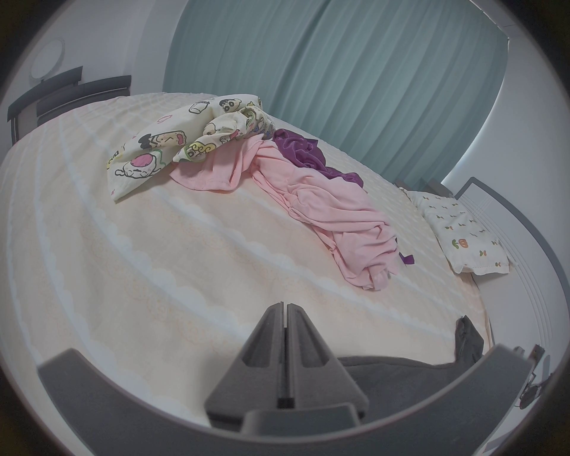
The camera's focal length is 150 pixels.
### 300 mm: is the point at (x=182, y=237) farther than that from the camera?
no

### 470 mm: is the point at (x=227, y=202) farther than that from the camera?
no

### 100 mm: is the point at (x=348, y=279) farther than that from the camera?
yes

### 100 mm: is the point at (x=381, y=236) farther than that from the camera?
yes

### 470 mm: is the point at (x=253, y=99) farther than that from the camera?
no

### 200 mm: is the point at (x=210, y=336) farther than that from the camera?
no

